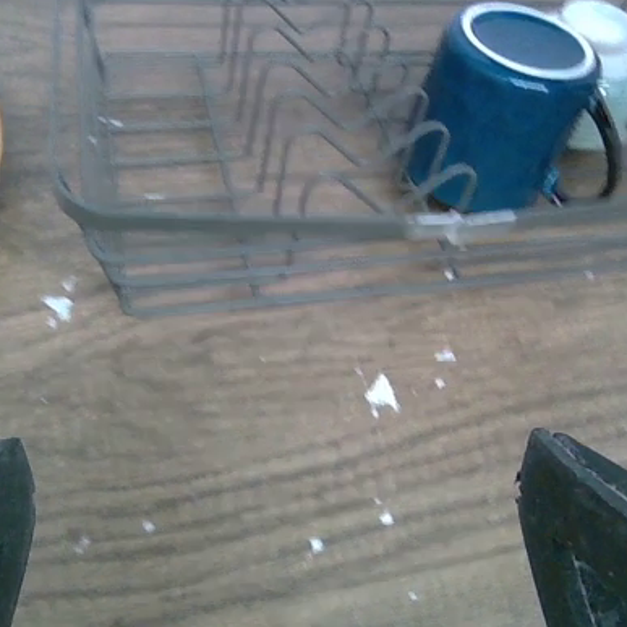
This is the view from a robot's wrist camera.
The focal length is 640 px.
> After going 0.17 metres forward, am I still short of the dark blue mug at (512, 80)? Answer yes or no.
Yes
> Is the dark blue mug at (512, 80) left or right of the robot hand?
Right
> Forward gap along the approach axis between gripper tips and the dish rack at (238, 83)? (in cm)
Roughly 37.7 centimetres
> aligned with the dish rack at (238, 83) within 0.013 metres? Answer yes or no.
No
